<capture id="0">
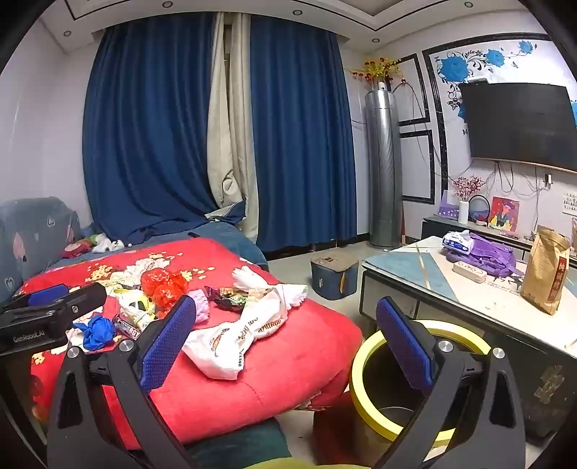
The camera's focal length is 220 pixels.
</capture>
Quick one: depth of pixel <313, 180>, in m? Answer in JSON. {"answer_m": 2.16}
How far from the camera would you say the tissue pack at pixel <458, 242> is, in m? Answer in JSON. {"answer_m": 0.80}
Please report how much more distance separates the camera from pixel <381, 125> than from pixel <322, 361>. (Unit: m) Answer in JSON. {"answer_m": 1.76}
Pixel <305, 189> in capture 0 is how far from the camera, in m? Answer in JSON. {"answer_m": 2.16}
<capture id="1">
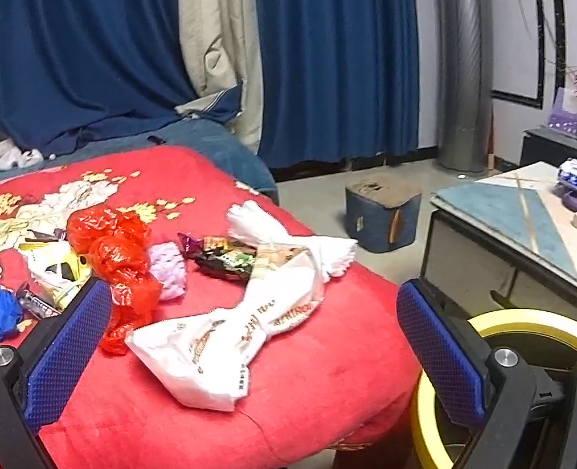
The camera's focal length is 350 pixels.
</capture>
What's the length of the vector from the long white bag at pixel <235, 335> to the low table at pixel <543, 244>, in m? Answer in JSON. {"answer_m": 0.73}
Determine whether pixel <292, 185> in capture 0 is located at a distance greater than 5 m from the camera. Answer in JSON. {"answer": false}
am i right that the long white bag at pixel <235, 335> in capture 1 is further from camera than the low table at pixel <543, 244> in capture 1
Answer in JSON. {"answer": false}
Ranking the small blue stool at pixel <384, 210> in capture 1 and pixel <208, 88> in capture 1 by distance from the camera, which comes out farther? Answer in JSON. {"answer": "pixel <208, 88> in capture 1"}
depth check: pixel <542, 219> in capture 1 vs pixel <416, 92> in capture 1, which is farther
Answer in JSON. {"answer": "pixel <416, 92> in capture 1"}
